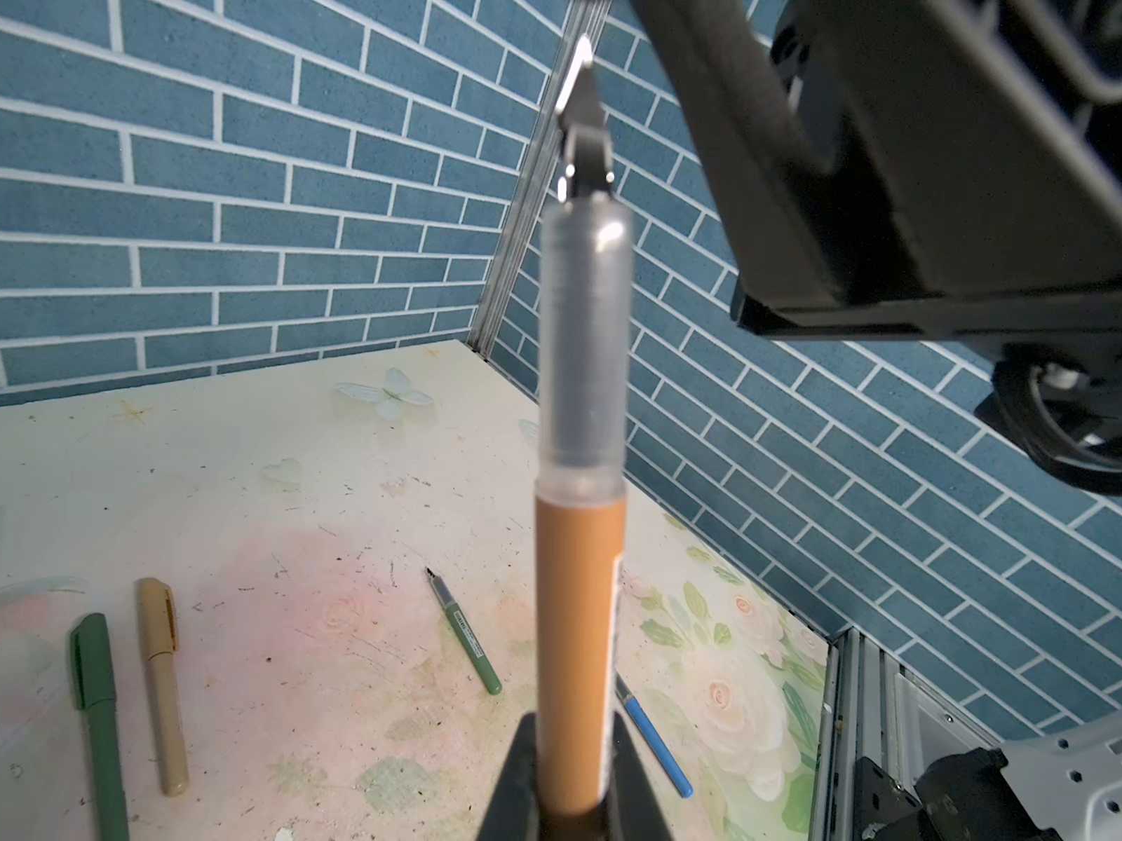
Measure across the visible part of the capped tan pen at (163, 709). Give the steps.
Actual span ≈ 13.6 cm
Opposite edges: (152, 578), (171, 796)
Span in the image = √((171 − 152)² + (796 − 578)²) = 219 px
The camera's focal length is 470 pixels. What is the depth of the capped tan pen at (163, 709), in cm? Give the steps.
Depth = focal length × actual span / span in the image = 470 × 13.6 / 219 = 29.2 cm
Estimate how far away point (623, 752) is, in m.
0.080
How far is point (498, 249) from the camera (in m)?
0.766
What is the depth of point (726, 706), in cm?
47.8
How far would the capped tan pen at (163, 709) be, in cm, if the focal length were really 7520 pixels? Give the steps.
Depth = focal length × actual span / span in the image = 7520 × 13.6 / 219 = 467.0 cm
